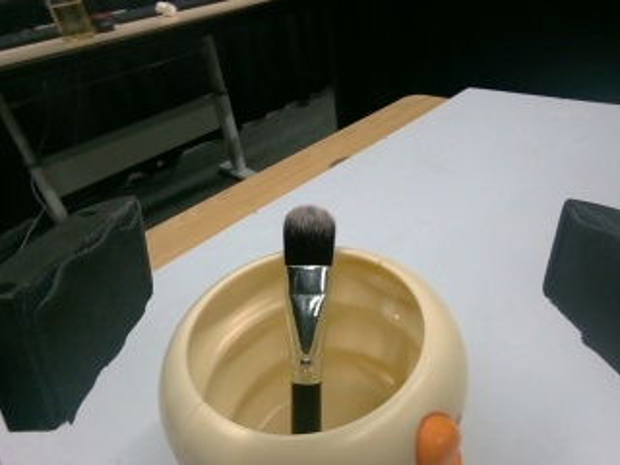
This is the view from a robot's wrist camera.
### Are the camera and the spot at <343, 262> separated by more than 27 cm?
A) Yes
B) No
B

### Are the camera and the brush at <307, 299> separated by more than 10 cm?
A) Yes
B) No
A

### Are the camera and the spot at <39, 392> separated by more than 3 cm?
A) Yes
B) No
A

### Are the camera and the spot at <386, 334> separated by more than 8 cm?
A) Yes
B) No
A

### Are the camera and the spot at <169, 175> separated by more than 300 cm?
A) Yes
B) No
B

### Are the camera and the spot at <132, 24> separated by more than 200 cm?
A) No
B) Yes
A

